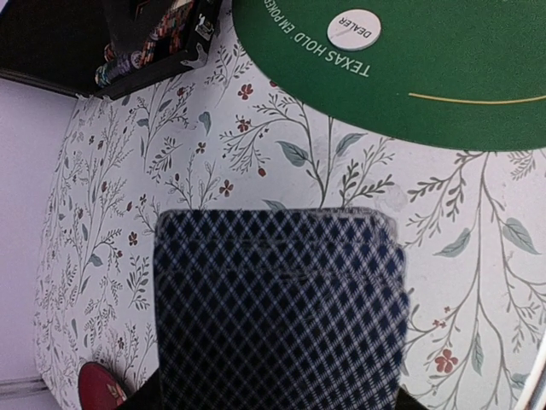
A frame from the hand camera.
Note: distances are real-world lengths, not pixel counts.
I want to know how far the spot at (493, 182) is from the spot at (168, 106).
approximately 32.1 cm
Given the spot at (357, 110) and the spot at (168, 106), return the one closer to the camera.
the spot at (357, 110)
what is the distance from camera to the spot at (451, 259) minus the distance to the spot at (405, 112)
approximately -2.8 cm
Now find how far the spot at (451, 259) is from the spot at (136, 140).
approximately 34.4 cm
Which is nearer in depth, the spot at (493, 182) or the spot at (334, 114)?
the spot at (493, 182)
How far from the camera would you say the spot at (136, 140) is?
approximately 32.6 cm
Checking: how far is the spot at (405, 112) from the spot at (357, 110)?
approximately 3.6 cm
